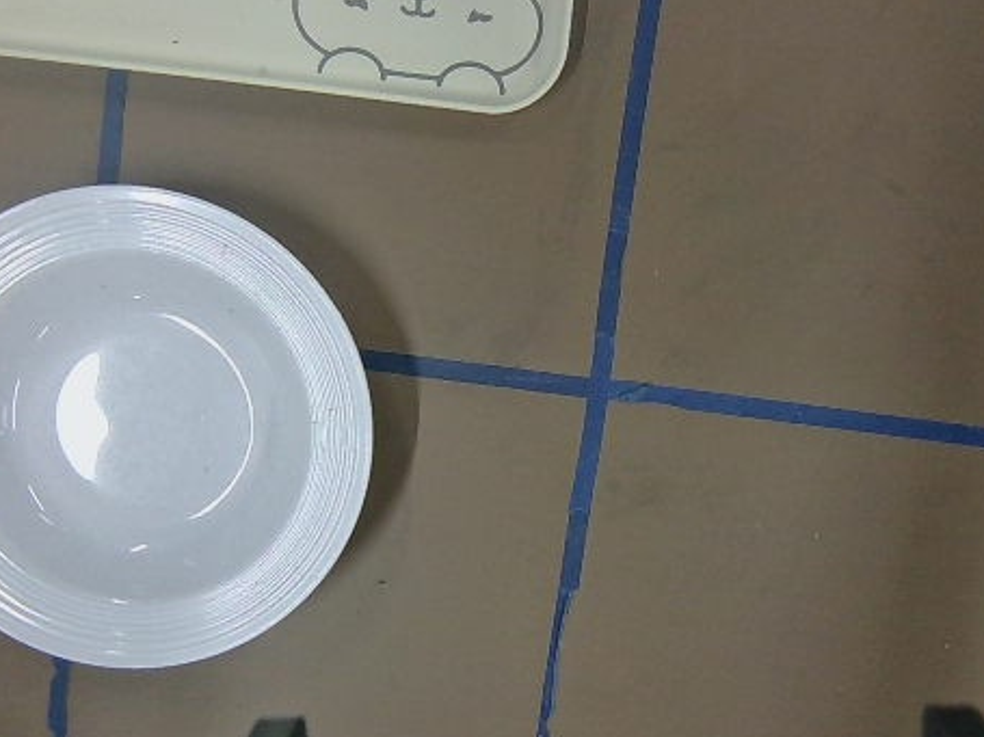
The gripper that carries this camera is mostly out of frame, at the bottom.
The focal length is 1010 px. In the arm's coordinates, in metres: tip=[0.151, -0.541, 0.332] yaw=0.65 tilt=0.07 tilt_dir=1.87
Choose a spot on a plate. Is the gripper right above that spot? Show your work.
Plate: pixel (128, 426)
Where the gripper would land: (545, 460)
Gap right in the image ≈ -0.199 m
Gap up in the image ≈ 0.022 m
Image right, in the arm's axes = (cos(yaw), sin(yaw)) = (cos(0.65), sin(0.65)) = (0.796, 0.605)
Image up, in the arm's axes = (-sin(yaw), cos(yaw)) = (-0.605, 0.796)
Move = gap right × image right + gap up × image up = -0.199 × (0.796, 0.605) + 0.022 × (-0.605, 0.796) = (-0.172, -0.103) m
New position = tip + move = (0.151, -0.541) + (-0.172, -0.103) = (-0.021, -0.644) m
Distance to move = √((-0.172)² + (-0.103)²) = 0.200 m
Lined up (within 0.02 m)? 0.200 ≥ 0.02, so no
